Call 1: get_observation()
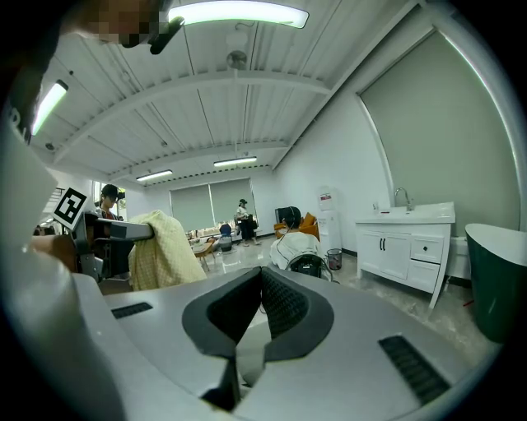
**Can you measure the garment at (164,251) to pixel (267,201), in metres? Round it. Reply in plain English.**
approx 4.3 m

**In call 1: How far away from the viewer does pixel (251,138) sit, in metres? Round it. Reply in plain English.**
Depth: 2.8 m.

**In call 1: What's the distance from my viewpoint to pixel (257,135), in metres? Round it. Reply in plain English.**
2.7 m.

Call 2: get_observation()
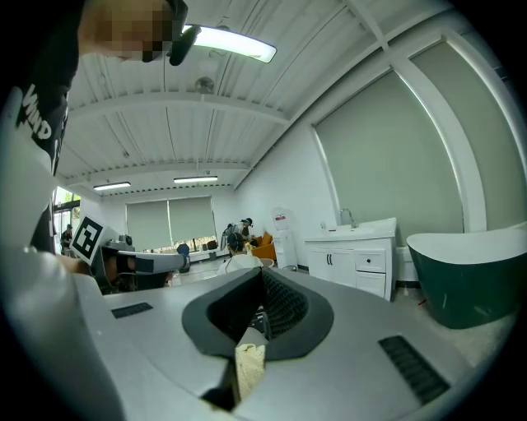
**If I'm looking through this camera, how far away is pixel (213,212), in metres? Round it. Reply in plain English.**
Close to 4.3 m.

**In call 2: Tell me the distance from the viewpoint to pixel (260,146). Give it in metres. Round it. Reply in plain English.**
Estimated at 2.8 m.

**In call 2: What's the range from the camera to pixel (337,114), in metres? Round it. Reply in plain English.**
Maybe 1.4 m.

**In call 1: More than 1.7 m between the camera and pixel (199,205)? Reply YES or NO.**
YES

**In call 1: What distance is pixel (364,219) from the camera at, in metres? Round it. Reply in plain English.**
Somewhere near 1.1 m.

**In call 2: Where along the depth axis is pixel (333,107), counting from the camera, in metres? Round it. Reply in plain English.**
Its depth is about 1.5 m.

